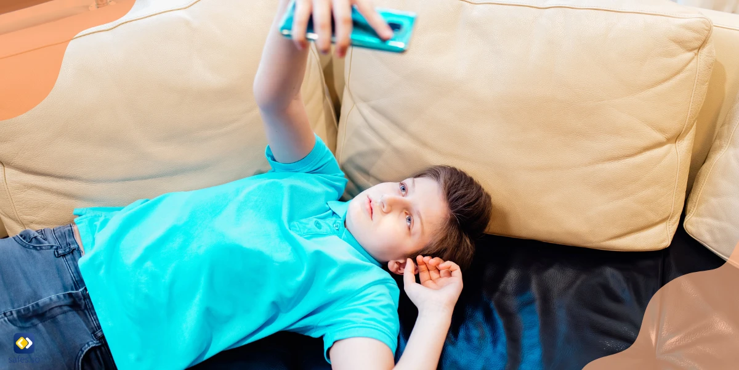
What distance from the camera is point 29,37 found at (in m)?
1.16

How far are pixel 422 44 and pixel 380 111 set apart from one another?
20 centimetres

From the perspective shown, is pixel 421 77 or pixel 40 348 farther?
pixel 421 77

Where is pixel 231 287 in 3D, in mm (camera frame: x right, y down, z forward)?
(-287, 213, 1040)

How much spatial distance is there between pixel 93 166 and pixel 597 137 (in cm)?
115

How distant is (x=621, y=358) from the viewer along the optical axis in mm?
1059

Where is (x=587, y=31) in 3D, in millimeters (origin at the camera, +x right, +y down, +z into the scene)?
(489, -343, 1121)

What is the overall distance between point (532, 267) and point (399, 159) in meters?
0.43

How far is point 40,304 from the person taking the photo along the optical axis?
0.98 m

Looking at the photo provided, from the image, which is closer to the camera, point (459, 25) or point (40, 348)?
point (40, 348)

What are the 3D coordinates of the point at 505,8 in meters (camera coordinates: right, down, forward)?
(0.32, -0.41, 1.17)

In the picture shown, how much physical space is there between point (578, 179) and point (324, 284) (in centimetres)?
64

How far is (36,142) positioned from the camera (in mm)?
1089

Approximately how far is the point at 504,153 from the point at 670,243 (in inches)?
19.3

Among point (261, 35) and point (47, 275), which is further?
point (261, 35)

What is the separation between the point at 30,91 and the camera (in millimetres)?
1072

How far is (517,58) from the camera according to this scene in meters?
1.14

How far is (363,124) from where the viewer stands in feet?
4.43

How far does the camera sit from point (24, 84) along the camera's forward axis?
42.3 inches

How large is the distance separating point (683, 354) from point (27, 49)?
157cm

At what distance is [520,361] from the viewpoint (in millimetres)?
1065
